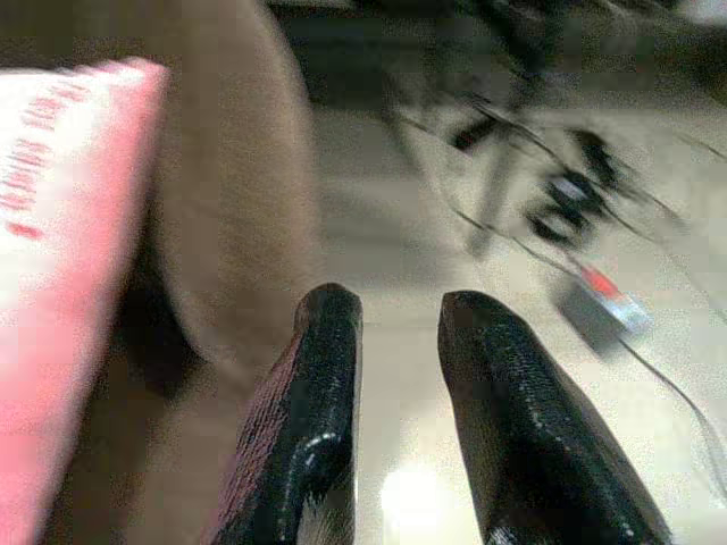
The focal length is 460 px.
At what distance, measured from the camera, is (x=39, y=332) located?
346mm

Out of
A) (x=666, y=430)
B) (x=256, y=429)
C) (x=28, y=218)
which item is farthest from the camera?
(x=666, y=430)

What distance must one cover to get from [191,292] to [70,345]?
9.9 centimetres

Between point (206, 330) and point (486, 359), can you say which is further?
point (206, 330)

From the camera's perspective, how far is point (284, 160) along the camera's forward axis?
14.98 inches

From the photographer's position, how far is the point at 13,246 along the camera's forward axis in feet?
1.121

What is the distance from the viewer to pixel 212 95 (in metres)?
0.370

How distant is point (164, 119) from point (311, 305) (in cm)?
35.1

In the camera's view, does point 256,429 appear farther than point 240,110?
No

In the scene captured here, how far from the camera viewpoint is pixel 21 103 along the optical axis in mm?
370

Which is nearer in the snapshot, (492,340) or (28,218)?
(492,340)

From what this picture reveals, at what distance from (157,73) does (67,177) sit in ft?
0.372

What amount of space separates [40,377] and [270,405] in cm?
37.0

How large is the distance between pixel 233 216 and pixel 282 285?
6.9 cm

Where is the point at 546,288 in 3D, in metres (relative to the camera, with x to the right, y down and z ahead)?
(0.410, 0.046, 1.033)

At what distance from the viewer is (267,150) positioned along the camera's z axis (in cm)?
37.3

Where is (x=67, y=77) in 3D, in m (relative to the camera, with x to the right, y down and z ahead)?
(-0.249, -0.160, 0.385)

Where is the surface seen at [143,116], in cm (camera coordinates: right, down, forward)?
(-18.9, -13.1, 39.5)

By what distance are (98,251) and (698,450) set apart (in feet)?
3.202

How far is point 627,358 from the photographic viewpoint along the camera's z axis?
3.024 ft

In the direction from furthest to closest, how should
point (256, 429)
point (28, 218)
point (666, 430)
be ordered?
point (666, 430) > point (28, 218) > point (256, 429)

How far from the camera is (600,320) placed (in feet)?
2.985

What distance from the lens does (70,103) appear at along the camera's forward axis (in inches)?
14.95
